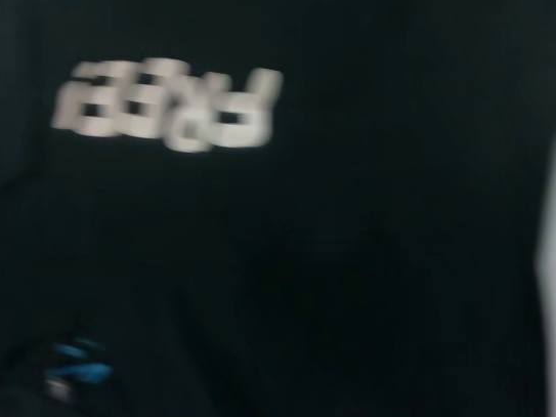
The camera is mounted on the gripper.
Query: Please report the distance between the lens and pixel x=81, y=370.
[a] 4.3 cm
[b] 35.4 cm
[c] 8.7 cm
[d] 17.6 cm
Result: [b] 35.4 cm
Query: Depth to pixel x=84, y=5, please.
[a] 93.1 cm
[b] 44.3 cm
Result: [b] 44.3 cm
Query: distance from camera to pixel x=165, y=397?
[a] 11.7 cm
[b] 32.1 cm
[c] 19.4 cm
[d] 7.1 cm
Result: [b] 32.1 cm
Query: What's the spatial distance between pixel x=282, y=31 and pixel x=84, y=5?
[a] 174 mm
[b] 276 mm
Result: [a] 174 mm
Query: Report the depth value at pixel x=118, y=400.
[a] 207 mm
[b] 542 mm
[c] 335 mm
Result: [c] 335 mm
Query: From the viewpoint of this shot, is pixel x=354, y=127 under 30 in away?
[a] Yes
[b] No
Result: [a] Yes
